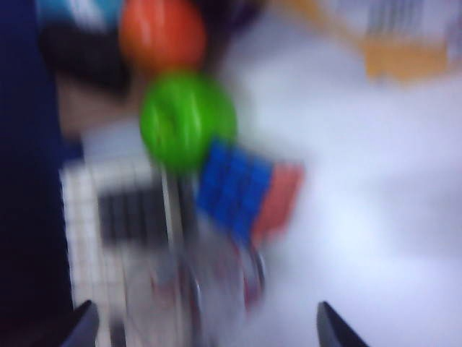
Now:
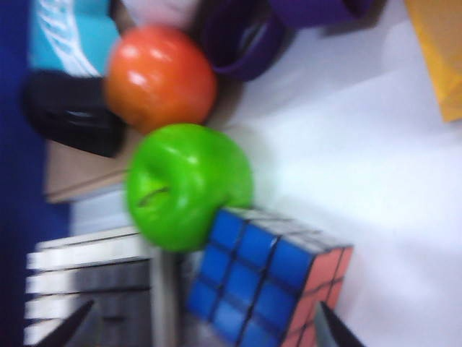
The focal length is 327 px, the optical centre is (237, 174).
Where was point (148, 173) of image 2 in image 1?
[159, 112]
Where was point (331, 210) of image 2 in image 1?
[290, 142]
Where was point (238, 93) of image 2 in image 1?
[224, 48]
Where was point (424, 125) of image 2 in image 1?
[355, 82]
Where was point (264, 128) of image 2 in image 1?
[243, 81]
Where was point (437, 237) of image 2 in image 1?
[354, 158]
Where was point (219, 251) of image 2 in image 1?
[212, 168]
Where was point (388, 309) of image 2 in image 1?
[321, 205]
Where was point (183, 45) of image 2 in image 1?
[183, 10]
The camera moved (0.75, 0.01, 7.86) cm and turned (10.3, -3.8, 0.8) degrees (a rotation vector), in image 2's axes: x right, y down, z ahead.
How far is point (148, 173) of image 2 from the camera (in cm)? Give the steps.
Match in image 1: (159, 112)
Lens distortion: small
Without the rotation = (159, 112) rotated by (-10.3, 3.8, -0.8) degrees = (182, 173)
Shift in x = 182 - 148 = 34 px
Pixels from centre = 182 - 237 = -55 px
Depth = (focal length * move right - pixels from centre * move ahead) / shift = (327 * 0.75 - (-55) * 7.86) / 34 = (245.25 - (-432.3)) / 34 = 677.55 / 34 = 19.9 cm
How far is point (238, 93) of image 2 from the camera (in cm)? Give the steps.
Match in image 1: (224, 48)
Lens distortion: small
Without the rotation = (224, 48) rotated by (-10.3, 3.8, -0.8) degrees = (245, 112)
Shift in y = 112 - 93 = 19 px
Pixels from centre = 112 - 174 = -62 px
Depth = (focal length * move down - pixels from centre * move ahead) / shift = (327 * 0.01 - (-62) * 7.86) / 19 = (3.27 - (-487.32)) / 19 = 490.59 / 19 = 25.8 cm
